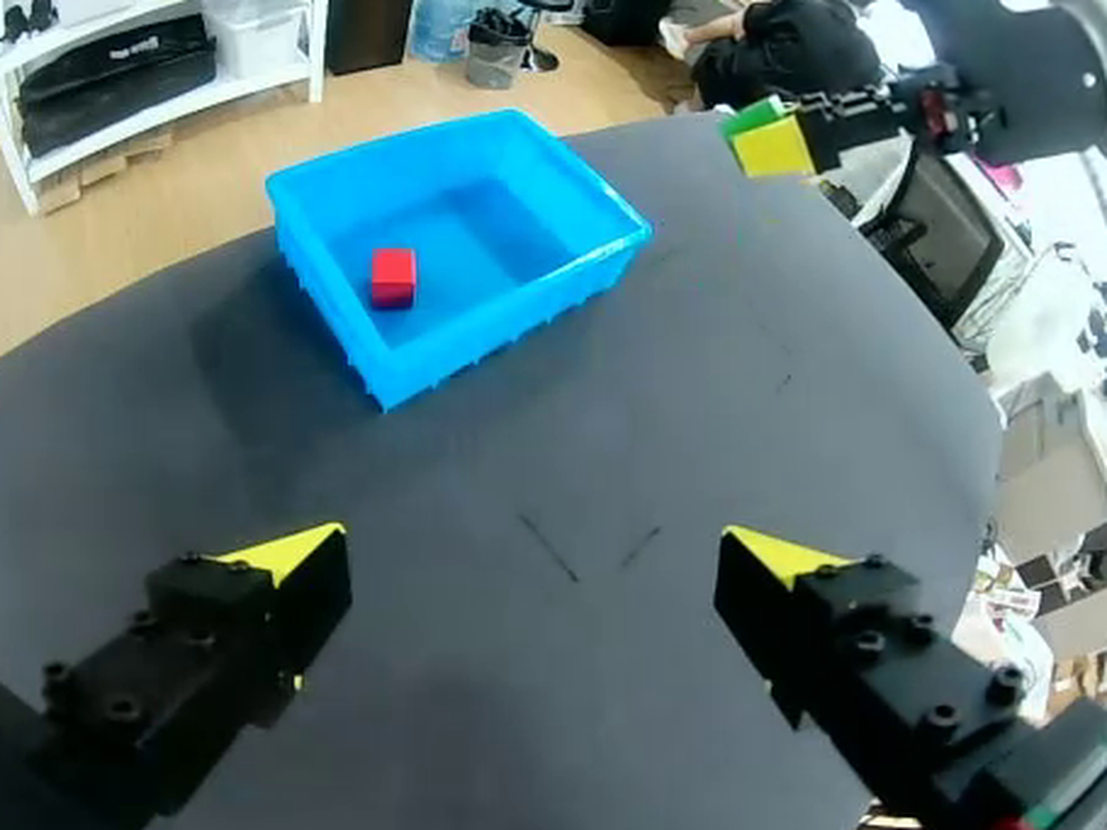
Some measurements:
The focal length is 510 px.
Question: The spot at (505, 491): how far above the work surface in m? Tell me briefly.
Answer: Relative to the work surface, the height of the spot at (505, 491) is 0.000 m.

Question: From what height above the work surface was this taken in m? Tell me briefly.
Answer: The camera is 0.290 m above the work surface.

